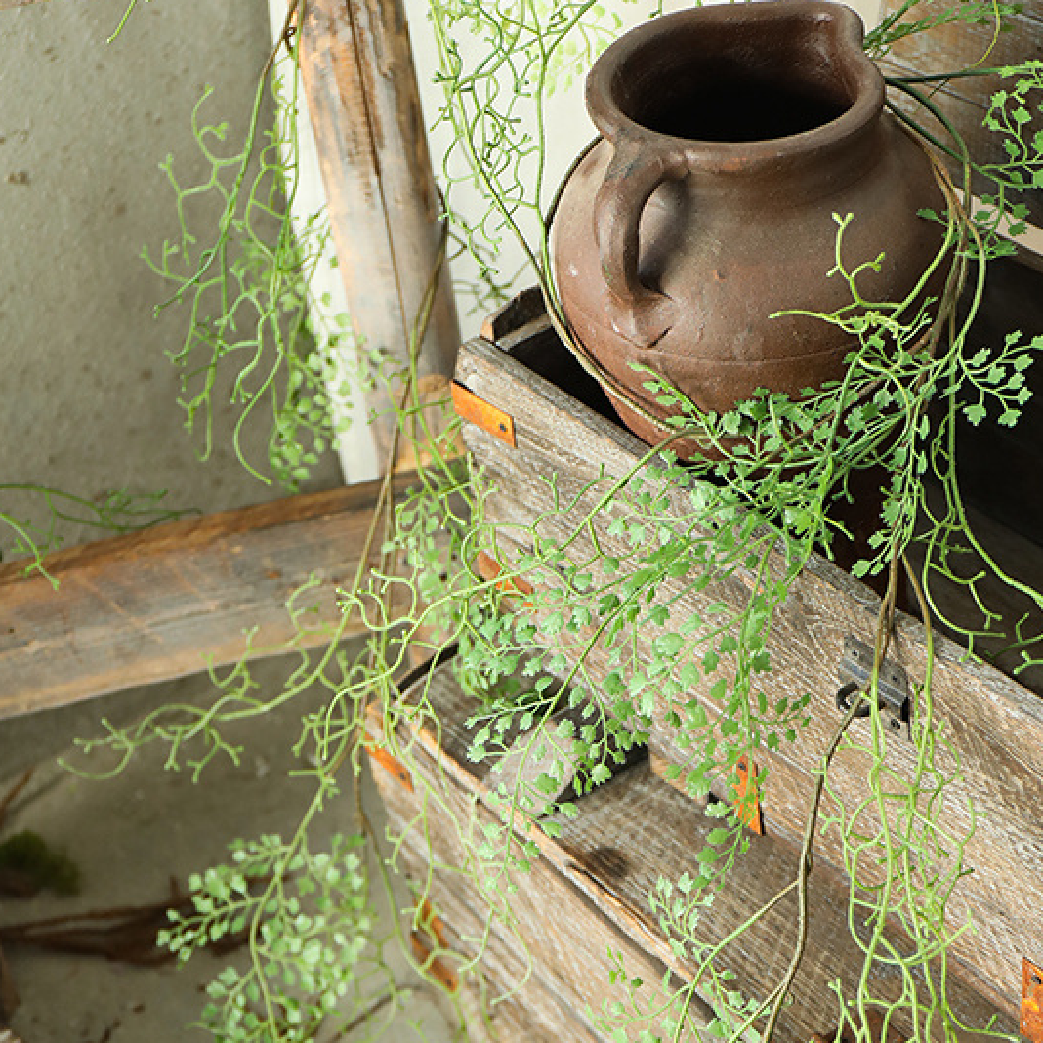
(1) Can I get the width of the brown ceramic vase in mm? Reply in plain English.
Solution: 224 mm wide.
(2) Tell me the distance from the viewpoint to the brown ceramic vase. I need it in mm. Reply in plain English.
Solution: 1194 mm.
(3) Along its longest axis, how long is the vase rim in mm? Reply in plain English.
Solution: Around 143 mm, longest side.
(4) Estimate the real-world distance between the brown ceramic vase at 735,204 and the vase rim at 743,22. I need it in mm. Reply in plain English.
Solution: Straight line: 134 mm.
